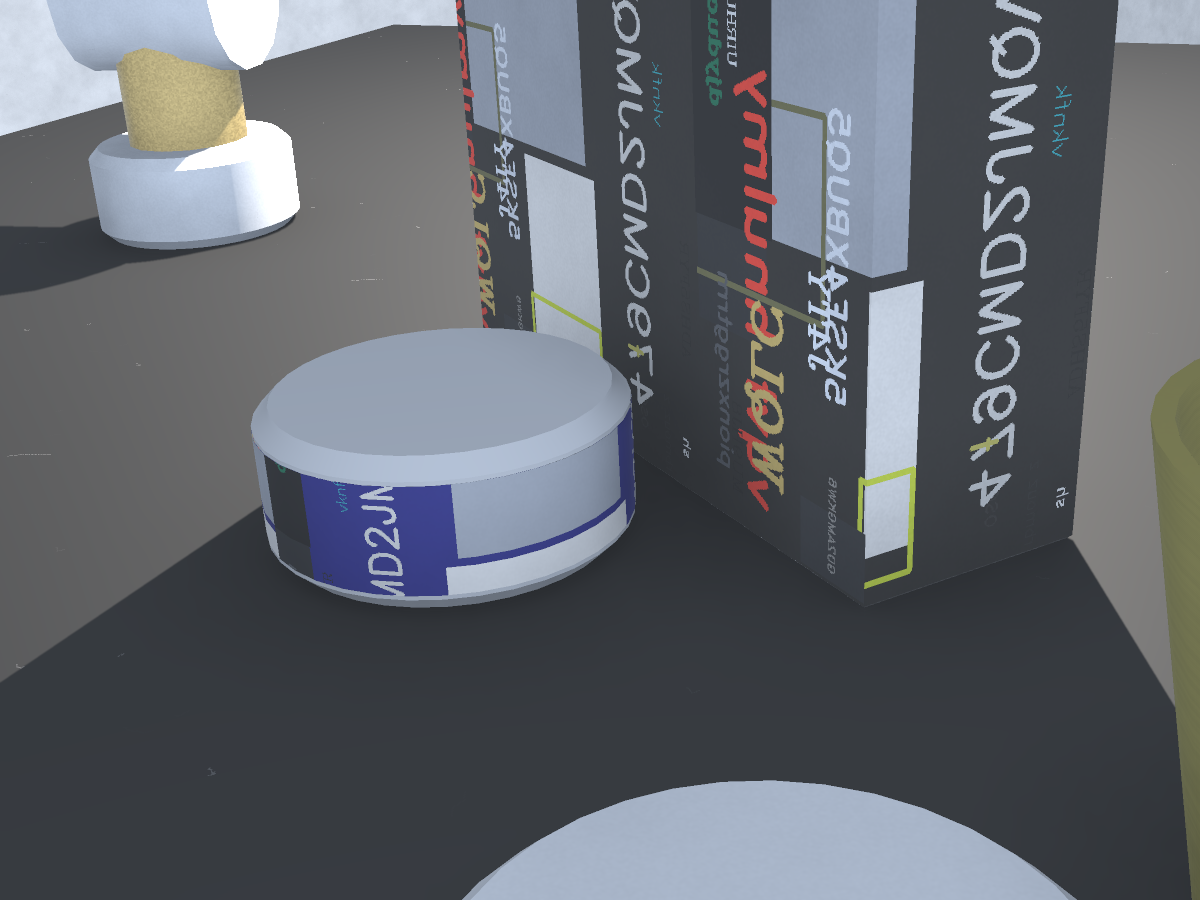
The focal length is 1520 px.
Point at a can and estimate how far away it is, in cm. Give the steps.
Position in the image: (446, 465)
Endpoints: (260, 486), (633, 449)
Apparent size = sqrt((633 - 260)**2 + (486 - 449)**2) = 375 px
Actual size ~ 8.1 cm
Distance from the camera = focal length * actual size / apparent size = 1520 * 8.1 / 375 = 32.8 cm
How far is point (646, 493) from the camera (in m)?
0.365
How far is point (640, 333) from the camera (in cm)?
36.8
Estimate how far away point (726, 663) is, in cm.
29.4
